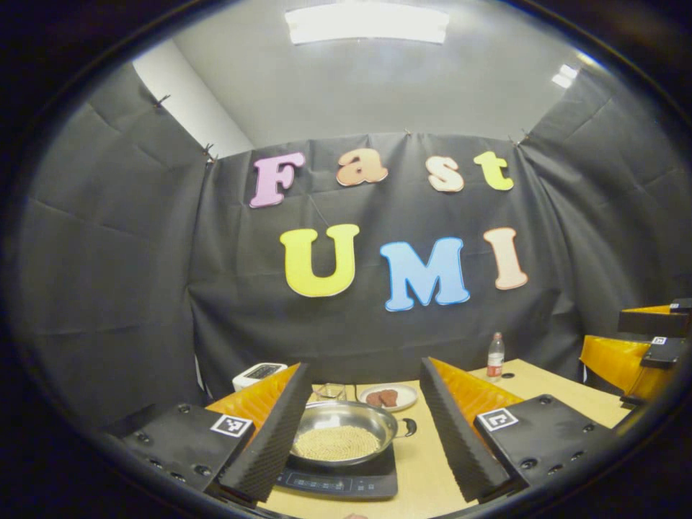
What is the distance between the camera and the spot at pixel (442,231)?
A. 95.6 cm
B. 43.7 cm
A
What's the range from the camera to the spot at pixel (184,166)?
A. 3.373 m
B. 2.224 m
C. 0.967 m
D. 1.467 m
C
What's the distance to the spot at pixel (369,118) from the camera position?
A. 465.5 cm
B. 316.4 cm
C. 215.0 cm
C
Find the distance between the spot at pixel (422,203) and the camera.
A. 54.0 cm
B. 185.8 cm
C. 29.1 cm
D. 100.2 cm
D
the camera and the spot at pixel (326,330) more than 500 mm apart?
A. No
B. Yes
B
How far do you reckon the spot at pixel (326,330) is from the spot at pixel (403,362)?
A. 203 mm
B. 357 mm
B
